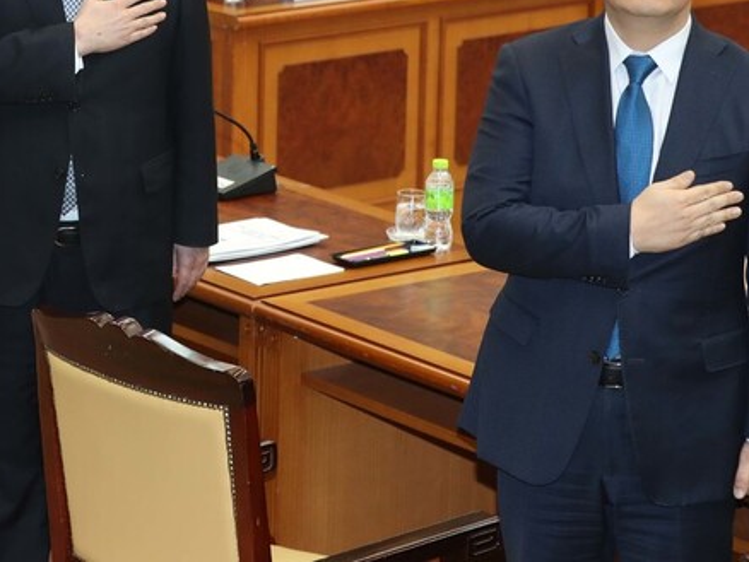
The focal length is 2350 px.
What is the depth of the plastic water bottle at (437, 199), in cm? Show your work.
Edge pixels: (439, 157), (439, 252)
Physical size ≈ 15.9 cm
Size in the image = 252 - 157 = 95 px
Distance = focal length × physical size / size in the image = 2350 × 15.9 / 95 = 393.3 cm
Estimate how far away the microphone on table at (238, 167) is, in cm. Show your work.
Edge pixels: (221, 110), (225, 200)
Physical size ≈ 16.5 cm
Size in the image = √((225 - 221)² + (200 - 110)²) = 90 px
Distance = focal length × physical size / size in the image = 2350 × 16.5 / 90 = 430.8 cm
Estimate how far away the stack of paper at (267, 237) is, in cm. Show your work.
Edge pixels: (208, 253), (326, 235)
Physical size ≈ 20.0 cm
Size in the image = √((326 - 208)² + (253 - 235)²) = 119 px
Distance = focal length × physical size / size in the image = 2350 × 20.0 / 119 = 395.0 cm
